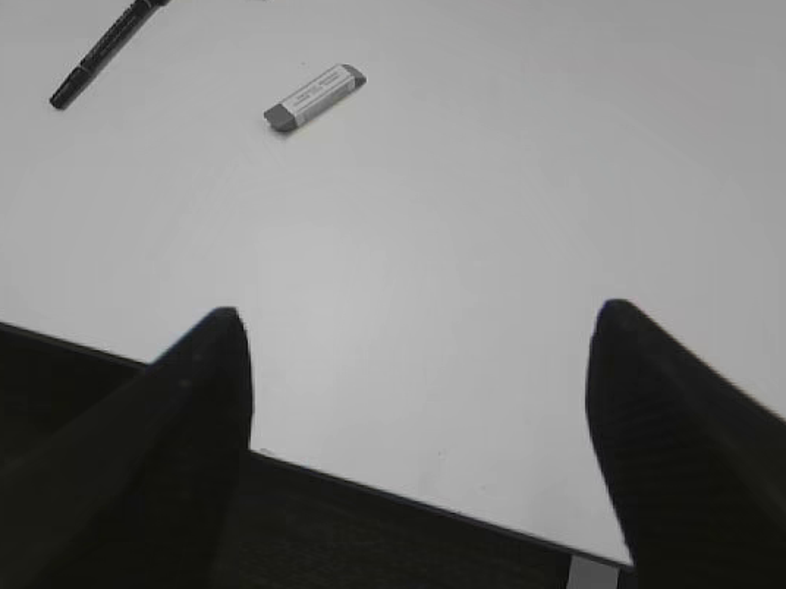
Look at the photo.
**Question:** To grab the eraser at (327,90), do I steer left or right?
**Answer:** Left.

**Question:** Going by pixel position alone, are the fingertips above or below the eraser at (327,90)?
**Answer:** Below.

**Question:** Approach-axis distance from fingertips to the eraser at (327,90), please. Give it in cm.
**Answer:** 31.1cm.

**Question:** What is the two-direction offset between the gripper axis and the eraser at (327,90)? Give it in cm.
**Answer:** 5.0cm to the left; 3.6cm down.

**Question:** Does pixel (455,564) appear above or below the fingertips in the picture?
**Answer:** Below.

